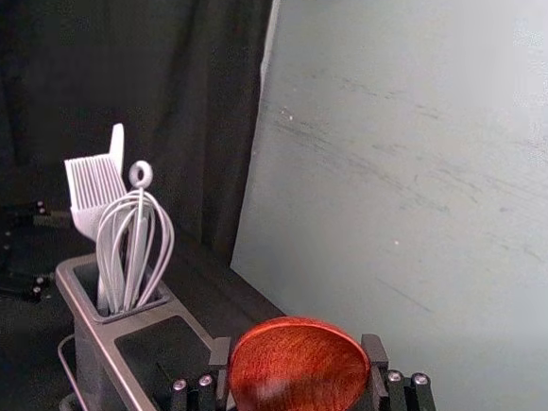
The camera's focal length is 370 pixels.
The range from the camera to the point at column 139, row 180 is 258 millimetres.
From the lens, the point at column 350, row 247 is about 780 millimetres away.
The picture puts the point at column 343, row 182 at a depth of 763 millimetres.
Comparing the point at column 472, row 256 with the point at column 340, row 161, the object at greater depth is the point at column 340, row 161.
